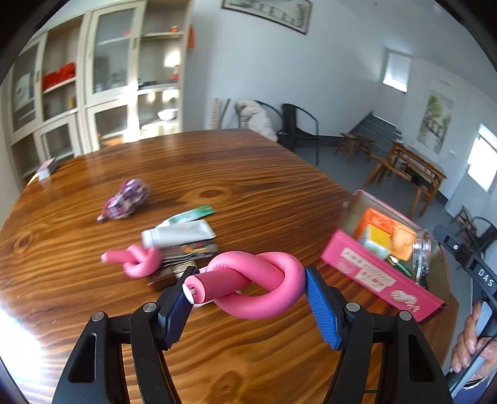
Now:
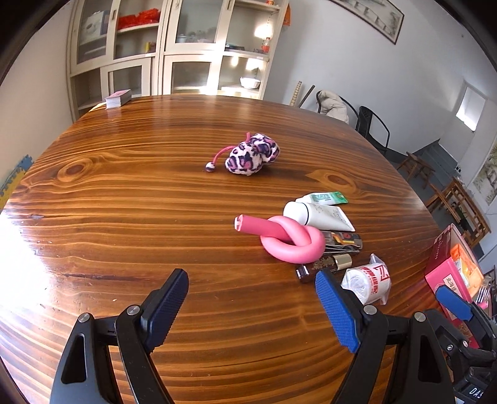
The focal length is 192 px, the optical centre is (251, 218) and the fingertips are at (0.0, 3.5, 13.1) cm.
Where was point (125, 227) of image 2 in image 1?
[56, 275]
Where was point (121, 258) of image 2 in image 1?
[56, 295]
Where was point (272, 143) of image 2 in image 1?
[137, 186]
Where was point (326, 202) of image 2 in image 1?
[186, 220]
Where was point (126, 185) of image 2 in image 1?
[54, 246]
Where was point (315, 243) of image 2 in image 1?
[147, 260]
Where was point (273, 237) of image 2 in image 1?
[129, 262]
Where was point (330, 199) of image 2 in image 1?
[192, 215]
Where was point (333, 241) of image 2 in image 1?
[181, 252]
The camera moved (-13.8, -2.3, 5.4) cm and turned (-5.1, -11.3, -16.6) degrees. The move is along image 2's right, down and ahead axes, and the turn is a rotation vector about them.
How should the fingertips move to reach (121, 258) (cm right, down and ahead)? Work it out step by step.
Match in image 1: (56, 295)
Lens distortion: too large to triangulate
Depth ≈ 14.8 cm
Right of the camera ≈ -12.2 cm
Down from the camera ≈ 3.7 cm
From the fingertips = (right, down, depth) − fingertips = (-12.2, 3.7, 14.8) − (0.0, 3.5, 13.1) = (-12.2, 0.2, 1.7) cm
Would closing now pinch that exact spot? no
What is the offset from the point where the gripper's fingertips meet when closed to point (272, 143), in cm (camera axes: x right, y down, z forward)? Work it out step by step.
Match in image 1: (137, 186)
Lens distortion: too large to triangulate
Depth ≈ 25.3 cm
Right of the camera ≈ 2.9 cm
Down from the camera ≈ -10.6 cm
From the fingertips = (right, down, depth) − fingertips = (2.9, -10.6, 25.3) − (0.0, 3.5, 13.1) = (2.9, -14.1, 12.2) cm
Would closing now pinch that exact spot? no
